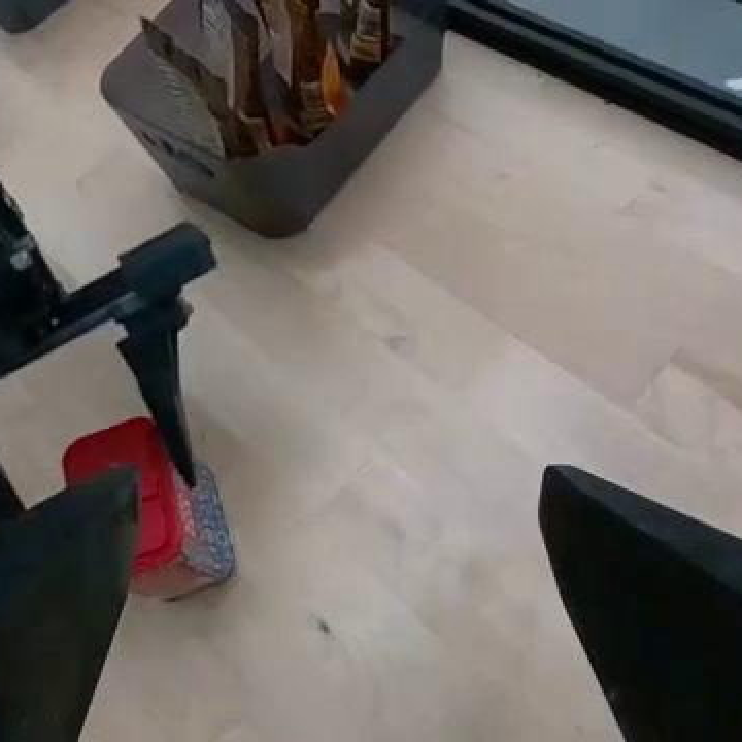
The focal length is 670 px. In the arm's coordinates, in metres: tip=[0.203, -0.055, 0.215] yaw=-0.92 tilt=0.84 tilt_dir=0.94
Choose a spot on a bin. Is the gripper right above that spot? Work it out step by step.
Bin: pixel (275, 93)
Spot straight below the gripper: (449, 615)
Offset right in the image ≈ -0.065 m
Offset up in the image ≈ 0.281 m
Image right, in the arm's axes = (cos(yaw), sin(yaw)) = (cos(-0.92), sin(-0.92)) = (0.606, -0.796)
Image up, in the arm's axes = (-sin(yaw), cos(yaw)) = (0.796, 0.606)
Move = offset right × image right + offset up × image up = -0.065 × (0.606, -0.796) + 0.281 × (0.796, 0.606) = (0.184, 0.222) m
Target = tip + move = (0.203, -0.055) + (0.184, 0.222) = (0.387, 0.167) m
Distance to move = √(0.184² + 0.222²) = 0.288 m
Lined up (within 0.02 m)? 0.288 ≥ 0.02, so no
